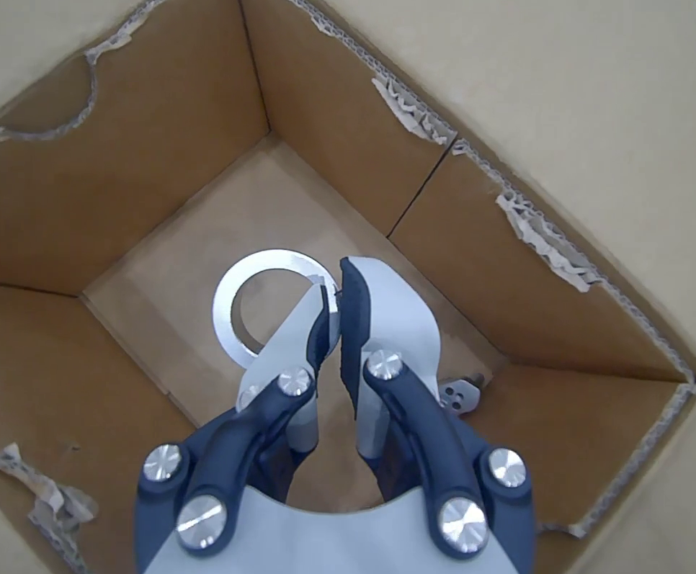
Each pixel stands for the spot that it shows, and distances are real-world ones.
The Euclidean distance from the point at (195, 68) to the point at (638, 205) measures 23.2 cm.
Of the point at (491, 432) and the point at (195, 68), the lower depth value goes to the point at (195, 68).
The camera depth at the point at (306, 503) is 26.5 cm.
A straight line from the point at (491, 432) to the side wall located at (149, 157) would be 29.0 cm long.
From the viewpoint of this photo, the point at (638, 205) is 13.5 cm away.
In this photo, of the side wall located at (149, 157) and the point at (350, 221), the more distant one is the point at (350, 221).
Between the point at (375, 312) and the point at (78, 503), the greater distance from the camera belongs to the point at (78, 503).
